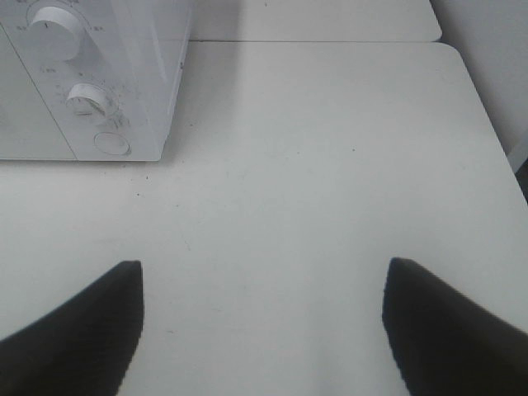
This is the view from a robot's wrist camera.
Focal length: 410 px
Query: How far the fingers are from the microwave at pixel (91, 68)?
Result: ~30.8cm
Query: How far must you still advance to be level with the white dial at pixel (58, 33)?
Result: ~23.3cm
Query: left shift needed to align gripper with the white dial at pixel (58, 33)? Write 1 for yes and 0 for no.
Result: 1
